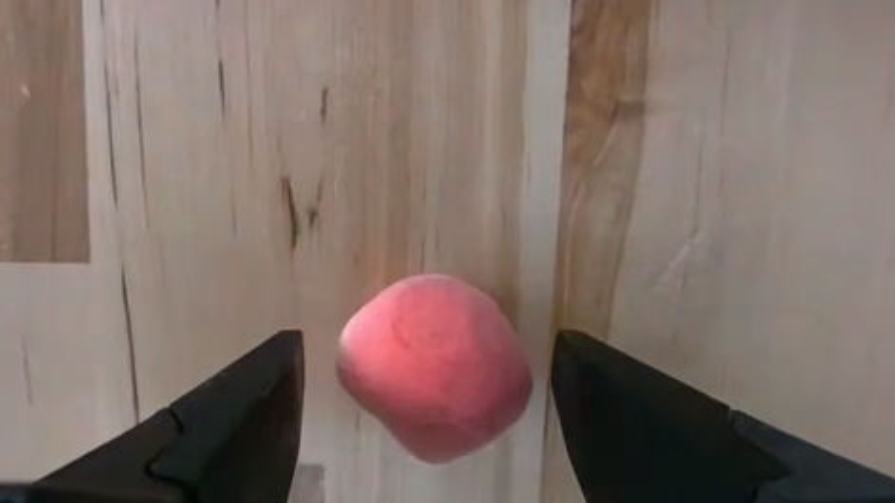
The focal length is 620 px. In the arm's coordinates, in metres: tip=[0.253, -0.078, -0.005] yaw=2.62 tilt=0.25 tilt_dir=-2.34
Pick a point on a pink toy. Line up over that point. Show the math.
Pink toy: pixel (434, 367)
Going straight down, the gripper lands at: (440, 363)
Error right in the picture ~ -0.003 m
Error up in the picture ~ 0.001 m
Picture right, in the arm's axes = (cos(yaw), sin(yaw)) = (cos(2.62), sin(2.62)) = (-0.867, 0.498)
Picture up, in the arm's axes = (-sin(yaw), cos(yaw)) = (-0.498, -0.867)
Move = error right * picture right + error up * picture up = -0.003 * (-0.867, 0.498) + 0.001 * (-0.498, -0.867) = (0.002, -0.002) m
Goal = tip + move = (0.253, -0.078) + (0.002, -0.002) = (0.255, -0.080) m
Distance to move = sqrt(0.002**2 + (-0.002)**2) = 0.003 m
Lined up before the move (within 0.02 m)? 0.003 < 0.02, so yes
